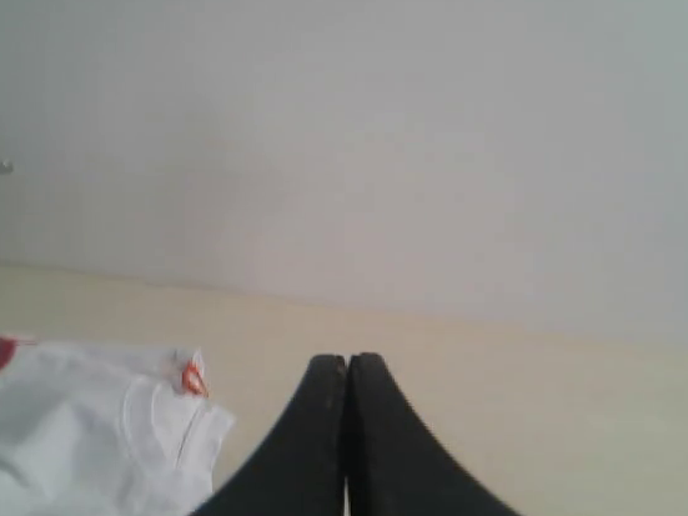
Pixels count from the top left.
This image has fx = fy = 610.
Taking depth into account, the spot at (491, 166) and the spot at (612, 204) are 13.0 cm apart.
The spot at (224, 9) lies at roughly 61.2 cm from the camera.
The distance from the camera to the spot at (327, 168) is 66.4 cm.
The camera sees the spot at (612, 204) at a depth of 63.9 cm.
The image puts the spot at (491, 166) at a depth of 63.9 cm.
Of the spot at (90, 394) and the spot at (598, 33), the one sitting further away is the spot at (598, 33).
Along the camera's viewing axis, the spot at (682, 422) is 56.7 cm out.
